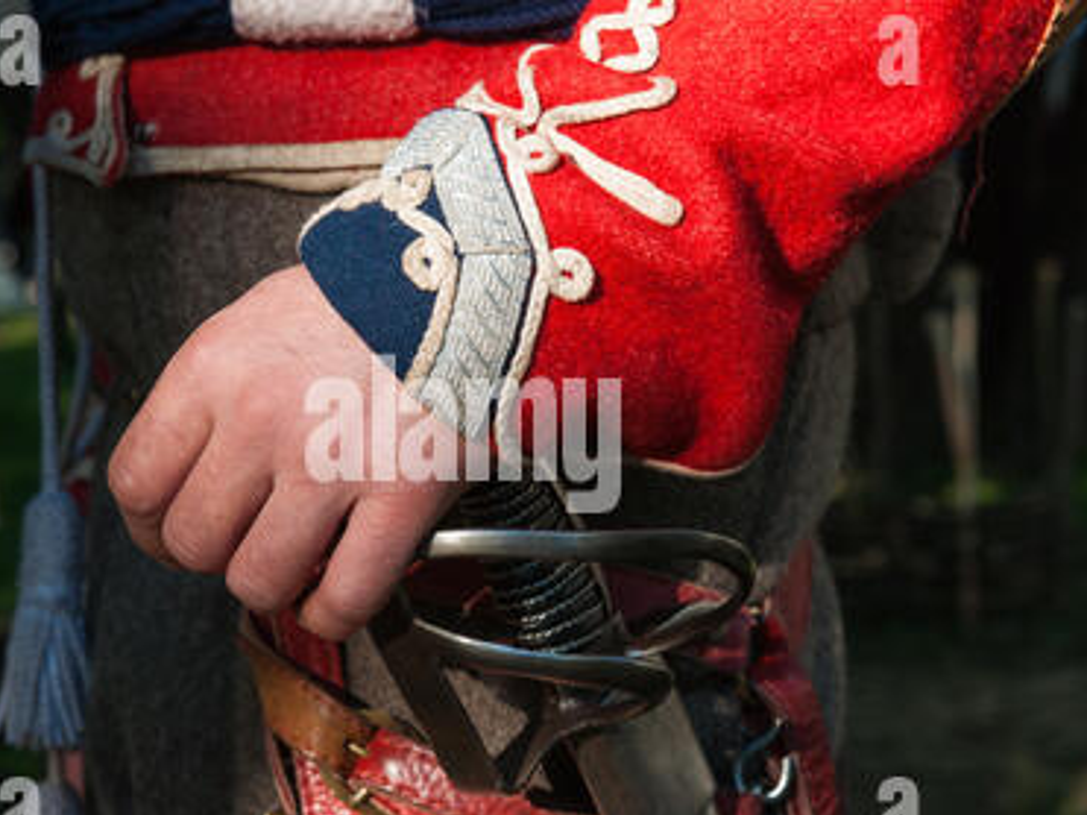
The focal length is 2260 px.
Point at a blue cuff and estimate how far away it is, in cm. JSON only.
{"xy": [435, 268], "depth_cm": 89.1}
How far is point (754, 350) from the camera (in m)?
0.917
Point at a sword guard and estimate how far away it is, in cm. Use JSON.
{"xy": [564, 672], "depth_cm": 93.3}
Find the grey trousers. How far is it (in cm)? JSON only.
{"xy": [188, 620], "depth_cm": 111.6}
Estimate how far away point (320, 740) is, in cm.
103.6
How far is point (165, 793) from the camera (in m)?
1.126
